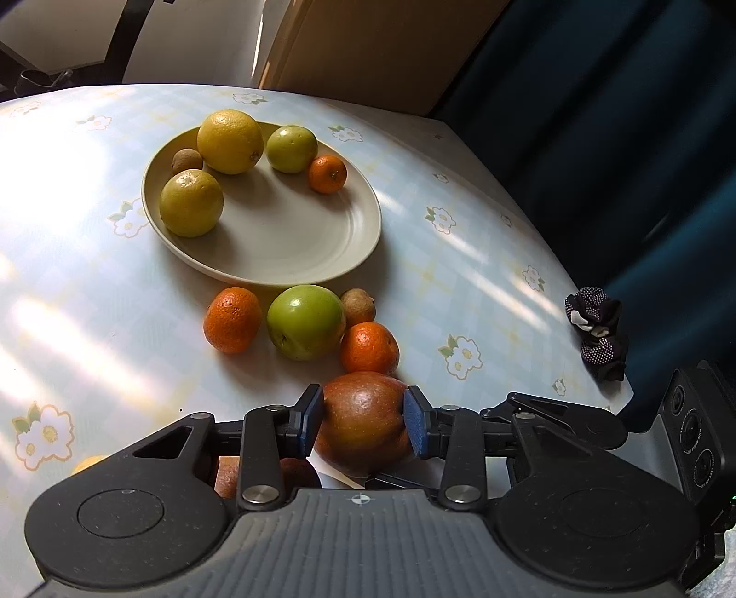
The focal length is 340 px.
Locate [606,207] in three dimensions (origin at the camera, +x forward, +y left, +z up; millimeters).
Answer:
(452, -408, 174)

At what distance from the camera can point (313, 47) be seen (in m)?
0.386

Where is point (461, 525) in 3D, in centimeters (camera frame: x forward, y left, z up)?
(5.1, -1.8, -3.8)

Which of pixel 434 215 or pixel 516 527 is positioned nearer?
pixel 516 527

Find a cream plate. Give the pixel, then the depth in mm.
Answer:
[294,247], 259 mm

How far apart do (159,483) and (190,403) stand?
128mm

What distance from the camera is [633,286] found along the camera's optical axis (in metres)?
0.407

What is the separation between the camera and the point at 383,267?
0.964 ft

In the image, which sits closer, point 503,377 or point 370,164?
point 503,377

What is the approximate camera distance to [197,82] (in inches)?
31.35

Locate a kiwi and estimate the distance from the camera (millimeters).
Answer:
(359,307), 228 millimeters

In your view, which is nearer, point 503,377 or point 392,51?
point 503,377

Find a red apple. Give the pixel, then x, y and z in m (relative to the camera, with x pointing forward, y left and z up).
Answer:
(364, 423), at (0.143, 0.000, -0.049)

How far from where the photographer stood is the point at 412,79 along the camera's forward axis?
496 mm

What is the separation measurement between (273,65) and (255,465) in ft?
1.781

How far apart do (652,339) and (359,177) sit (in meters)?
0.498

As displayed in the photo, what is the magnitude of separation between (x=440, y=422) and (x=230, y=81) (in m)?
0.906

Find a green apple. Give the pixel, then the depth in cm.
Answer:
[306,322], 18.7 cm

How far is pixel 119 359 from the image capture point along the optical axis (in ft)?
0.532

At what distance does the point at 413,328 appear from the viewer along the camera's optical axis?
10.74 inches

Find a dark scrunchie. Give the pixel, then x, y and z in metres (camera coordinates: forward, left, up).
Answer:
(598, 330), at (0.357, -0.295, -0.025)

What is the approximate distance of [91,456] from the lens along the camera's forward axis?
12.8 cm
